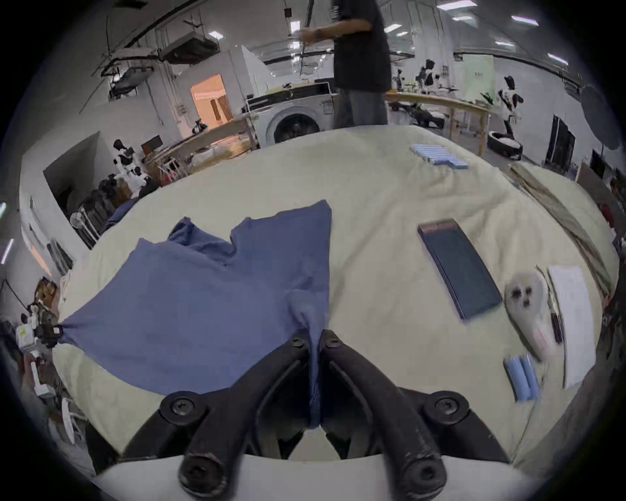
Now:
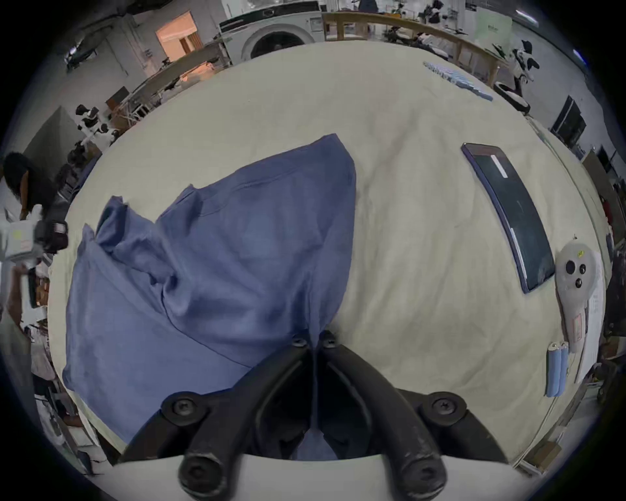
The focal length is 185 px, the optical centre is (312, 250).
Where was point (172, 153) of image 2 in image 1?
[213, 228]
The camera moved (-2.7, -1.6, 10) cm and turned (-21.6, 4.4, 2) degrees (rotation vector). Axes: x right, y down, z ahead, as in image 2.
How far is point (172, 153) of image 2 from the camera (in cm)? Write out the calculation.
In image 1: (213, 228)
Lens distortion: too large to triangulate
Depth by eye ≈ 22.1 cm
